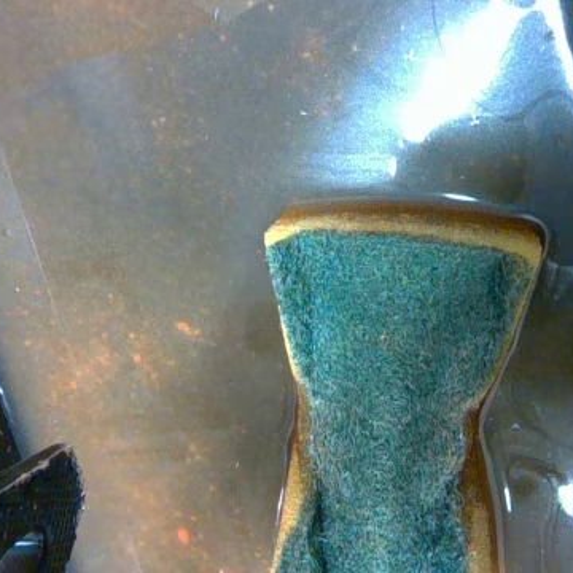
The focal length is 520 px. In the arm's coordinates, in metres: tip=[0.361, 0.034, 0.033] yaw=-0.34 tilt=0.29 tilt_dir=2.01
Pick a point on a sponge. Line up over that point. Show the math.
Sponge: at (397, 382)
Going straight down, the gripper lands at: (359, 386)
Error right in the image ≈ 0.011 m
Error up in the image ≈ 0.016 m
Image right, in the arm's axes = (cos(yaw), sin(yaw)) = (cos(-0.34), sin(-0.34)) = (0.943, -0.333)
Image up, in the arm's axes = (-sin(yaw), cos(yaw)) = (0.333, 0.943)
Move = error right × image right + error up × image up = 0.011 × (0.943, -0.333) + 0.016 × (0.333, 0.943) = (0.016, 0.011) m
Goal = tip + move = (0.361, 0.034) + (0.016, 0.011) = (0.377, 0.045) m
Length of the move = √(0.016² + 0.011²) = 0.019 m
Lined up already (within 0.02 m)? 0.019 < 0.02, so yes
